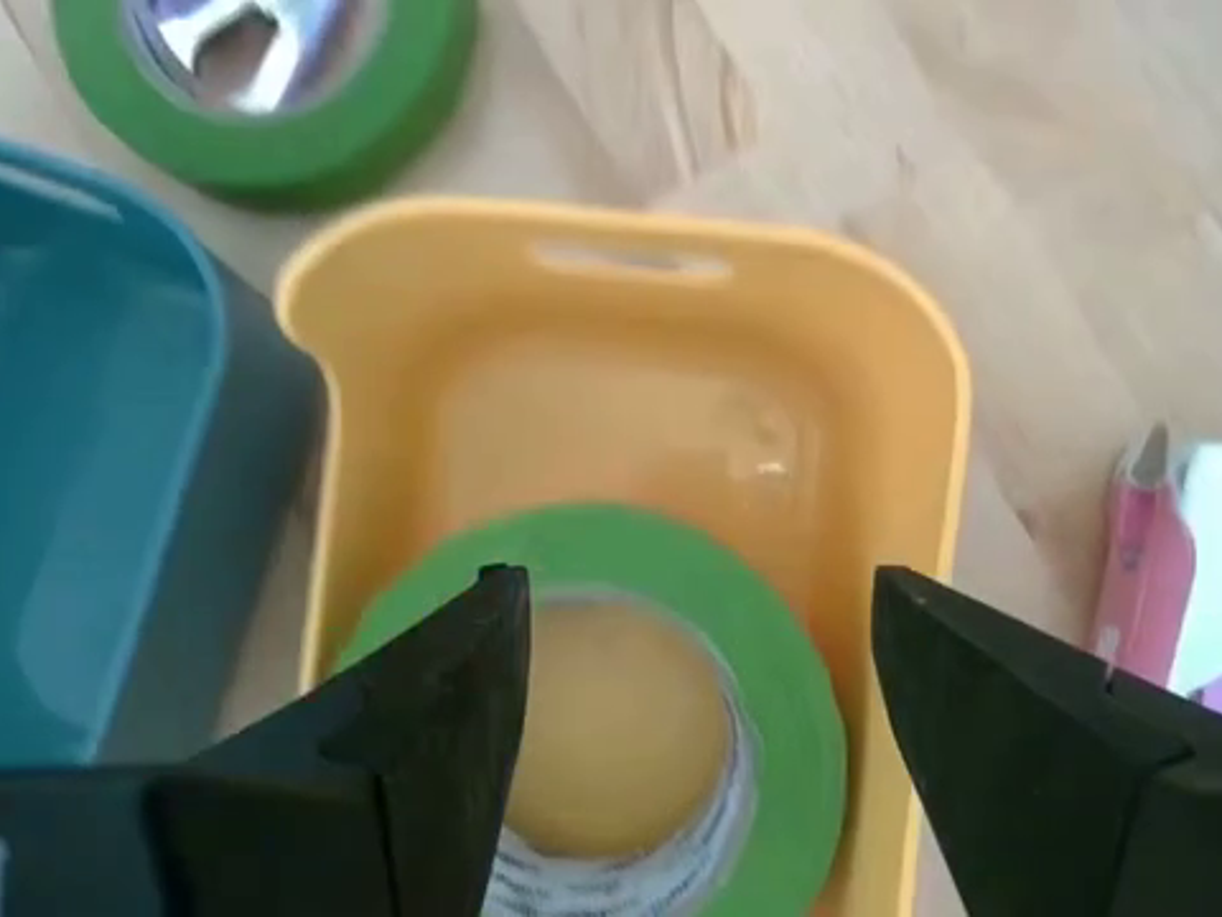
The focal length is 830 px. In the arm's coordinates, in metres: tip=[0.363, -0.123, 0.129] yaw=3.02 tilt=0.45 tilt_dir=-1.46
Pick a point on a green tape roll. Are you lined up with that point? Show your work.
Green tape roll: at (617, 548)
Going straight down, the gripper lands at: (716, 584)
Offset right in the picture ≈ -0.022 m
Offset up in the picture ≈ 0.007 m
Picture right, in the arm's axes = (cos(yaw), sin(yaw)) = (cos(3.02), sin(3.02)) = (-0.993, 0.121)
Picture up, in the arm's axes = (-sin(yaw), cos(yaw)) = (-0.121, -0.993)
Move = offset right × picture right + offset up × picture up = -0.022 × (-0.993, 0.121) + 0.007 × (-0.121, -0.993) = (0.021, -0.010) m
Target = tip + move = (0.363, -0.123) + (0.021, -0.010) = (0.384, -0.133) m
Length of the move = √(0.021² + (-0.010)²) = 0.023 m
Lined up (within 0.02 m)? 0.023 ≥ 0.02, so no
